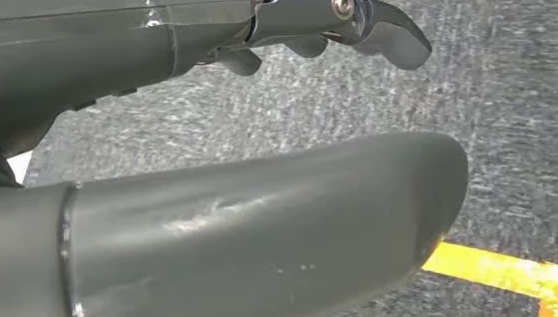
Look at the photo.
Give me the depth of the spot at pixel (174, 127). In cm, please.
About 88.2 centimeters.
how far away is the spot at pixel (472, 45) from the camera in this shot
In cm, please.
About 65.0 centimeters.
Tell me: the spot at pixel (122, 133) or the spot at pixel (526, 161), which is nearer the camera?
The spot at pixel (526, 161).
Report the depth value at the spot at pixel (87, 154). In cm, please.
About 98.1 centimeters.
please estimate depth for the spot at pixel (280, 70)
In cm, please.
About 79.7 centimeters.
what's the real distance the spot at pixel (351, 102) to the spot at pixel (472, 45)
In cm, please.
About 20.7 centimeters.
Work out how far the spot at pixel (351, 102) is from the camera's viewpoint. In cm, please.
About 72.2 centimeters.
